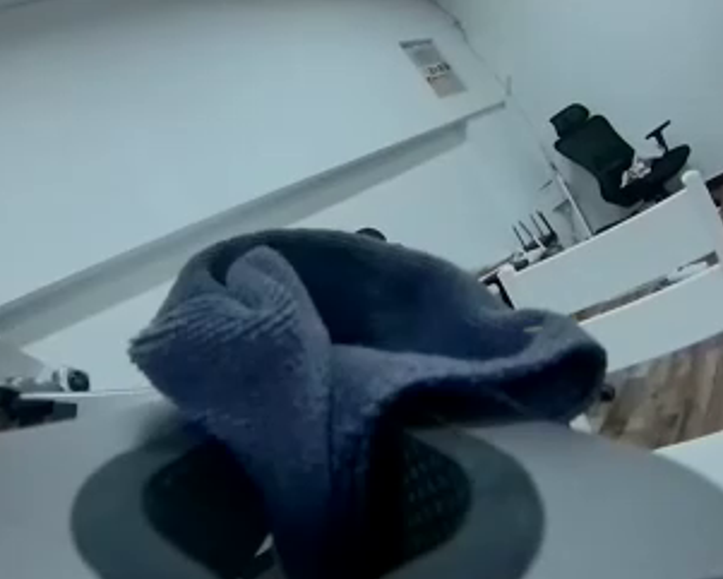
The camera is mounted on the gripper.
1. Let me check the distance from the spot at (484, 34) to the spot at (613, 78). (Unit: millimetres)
Approximately 1143 millimetres
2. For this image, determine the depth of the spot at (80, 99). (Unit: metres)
Approximately 1.207 metres
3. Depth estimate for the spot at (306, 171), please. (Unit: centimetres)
Approximately 171.1 centimetres
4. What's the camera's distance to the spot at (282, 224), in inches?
Approximately 69.4 inches
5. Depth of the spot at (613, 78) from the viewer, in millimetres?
Approximately 2098 millimetres
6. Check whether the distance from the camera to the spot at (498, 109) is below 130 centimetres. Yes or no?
No
